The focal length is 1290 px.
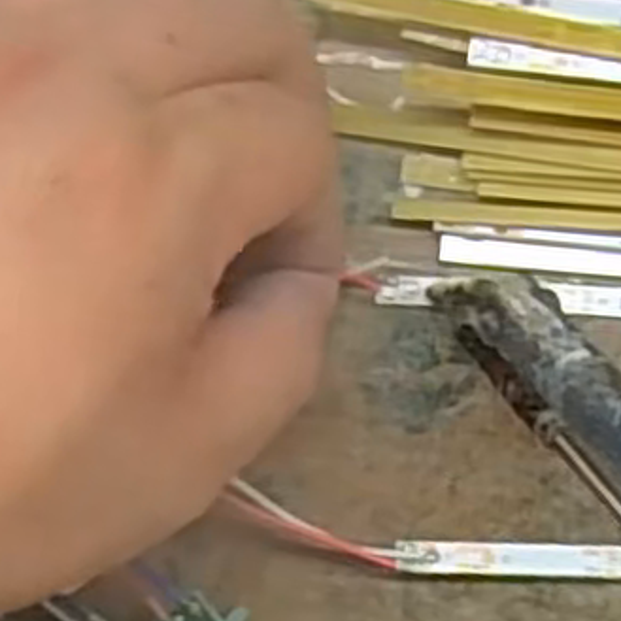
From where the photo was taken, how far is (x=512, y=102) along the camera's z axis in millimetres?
251

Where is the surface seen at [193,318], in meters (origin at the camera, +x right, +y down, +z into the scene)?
(-0.017, 0.001, 0.196)

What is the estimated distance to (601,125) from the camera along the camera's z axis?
25.0cm

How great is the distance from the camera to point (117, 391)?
0.610ft

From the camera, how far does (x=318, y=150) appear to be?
0.700ft

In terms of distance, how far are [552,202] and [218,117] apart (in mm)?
87

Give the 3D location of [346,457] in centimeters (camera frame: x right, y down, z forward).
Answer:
(0.7, 3.0, 26.4)

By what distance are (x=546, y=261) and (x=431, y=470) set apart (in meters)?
0.048

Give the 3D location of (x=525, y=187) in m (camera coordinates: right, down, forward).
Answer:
(0.043, -0.025, 0.256)

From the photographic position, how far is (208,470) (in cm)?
20.8

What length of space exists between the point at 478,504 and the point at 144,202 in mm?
112

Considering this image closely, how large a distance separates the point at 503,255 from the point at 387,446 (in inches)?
1.78

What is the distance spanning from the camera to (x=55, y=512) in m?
0.187

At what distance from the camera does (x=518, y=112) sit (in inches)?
9.92

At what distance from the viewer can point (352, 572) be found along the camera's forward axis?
26.3 centimetres

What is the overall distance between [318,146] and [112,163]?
0.043 meters

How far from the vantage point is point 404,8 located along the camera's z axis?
0.829 ft
